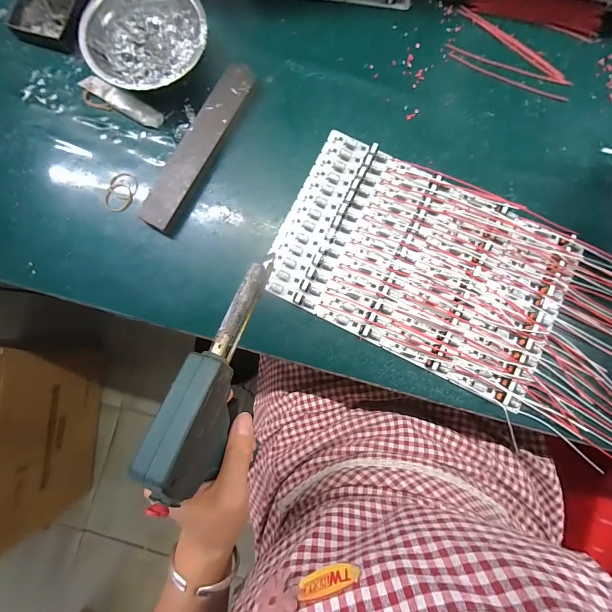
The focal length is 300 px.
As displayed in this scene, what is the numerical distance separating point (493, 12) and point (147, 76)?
0.41 m

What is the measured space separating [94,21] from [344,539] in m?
0.55

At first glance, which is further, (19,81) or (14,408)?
(14,408)

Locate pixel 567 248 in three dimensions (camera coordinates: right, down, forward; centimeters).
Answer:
(27.0, -5.9, 30.9)

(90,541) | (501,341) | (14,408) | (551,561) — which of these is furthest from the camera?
(90,541)

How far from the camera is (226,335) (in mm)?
215

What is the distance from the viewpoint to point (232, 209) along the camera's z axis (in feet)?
1.07

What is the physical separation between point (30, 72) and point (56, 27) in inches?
2.31

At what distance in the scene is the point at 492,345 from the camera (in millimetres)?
304

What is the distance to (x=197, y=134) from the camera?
0.32 metres

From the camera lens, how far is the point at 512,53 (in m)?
0.34

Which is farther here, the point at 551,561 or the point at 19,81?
the point at 19,81

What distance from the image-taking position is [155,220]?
310 mm

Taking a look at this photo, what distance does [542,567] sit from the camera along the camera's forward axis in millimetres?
172

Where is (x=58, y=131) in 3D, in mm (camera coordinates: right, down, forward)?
(-278, -196, 337)

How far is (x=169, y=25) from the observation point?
33.7 centimetres

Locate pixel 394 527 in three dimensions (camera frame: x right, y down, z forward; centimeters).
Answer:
(6.7, 16.7, 22.6)

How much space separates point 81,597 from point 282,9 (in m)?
1.70

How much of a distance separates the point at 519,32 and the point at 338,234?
1.072 ft

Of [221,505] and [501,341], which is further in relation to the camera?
[501,341]

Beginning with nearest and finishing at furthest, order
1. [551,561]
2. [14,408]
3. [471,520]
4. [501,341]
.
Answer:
[551,561] < [471,520] < [501,341] < [14,408]

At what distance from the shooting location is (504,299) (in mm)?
311

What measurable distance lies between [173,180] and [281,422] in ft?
1.07
